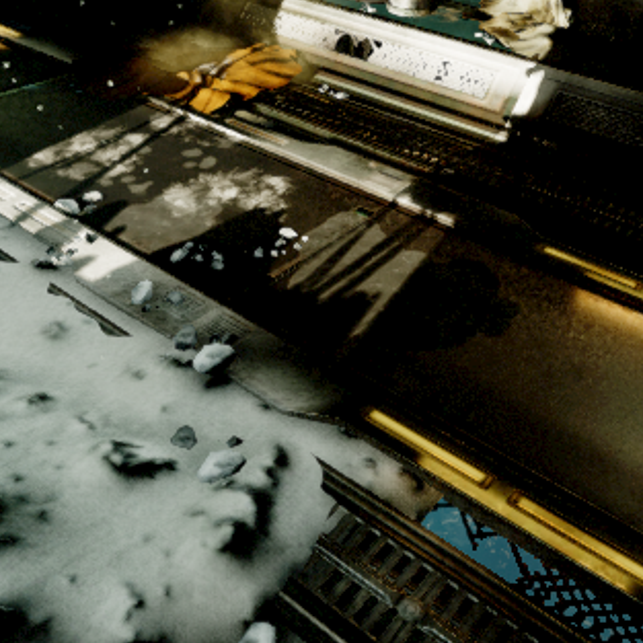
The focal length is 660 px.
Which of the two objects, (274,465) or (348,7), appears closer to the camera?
(274,465)

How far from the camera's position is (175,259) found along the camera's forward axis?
13.2ft

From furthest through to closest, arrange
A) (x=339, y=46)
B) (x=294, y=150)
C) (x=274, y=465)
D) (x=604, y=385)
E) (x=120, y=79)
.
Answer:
(x=339, y=46) → (x=120, y=79) → (x=294, y=150) → (x=604, y=385) → (x=274, y=465)

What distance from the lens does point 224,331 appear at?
11.4 feet

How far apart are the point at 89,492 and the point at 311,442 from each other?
2.87 feet

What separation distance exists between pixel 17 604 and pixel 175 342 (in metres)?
1.47

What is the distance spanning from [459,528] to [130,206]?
139 inches

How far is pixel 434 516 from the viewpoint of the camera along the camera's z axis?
5269 millimetres

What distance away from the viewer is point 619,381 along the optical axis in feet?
10.2

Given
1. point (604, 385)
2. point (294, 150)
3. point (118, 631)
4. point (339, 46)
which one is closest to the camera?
point (118, 631)

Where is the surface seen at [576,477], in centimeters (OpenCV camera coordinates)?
(110, 67, 269)

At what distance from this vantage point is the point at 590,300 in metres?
3.59

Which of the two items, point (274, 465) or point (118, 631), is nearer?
point (118, 631)

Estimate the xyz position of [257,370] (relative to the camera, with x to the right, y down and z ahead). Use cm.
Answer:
(-28, 24, 325)

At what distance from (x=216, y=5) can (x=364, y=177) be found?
377cm

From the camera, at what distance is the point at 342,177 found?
4.71 m

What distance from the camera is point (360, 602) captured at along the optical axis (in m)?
2.36

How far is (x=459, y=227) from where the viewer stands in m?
4.18

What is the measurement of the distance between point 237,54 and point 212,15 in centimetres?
111

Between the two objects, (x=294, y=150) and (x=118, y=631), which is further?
(x=294, y=150)

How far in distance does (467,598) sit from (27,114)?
5.15 m

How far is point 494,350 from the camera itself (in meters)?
3.32

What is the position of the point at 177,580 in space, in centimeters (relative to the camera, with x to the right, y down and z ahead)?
(-46, 87, 231)
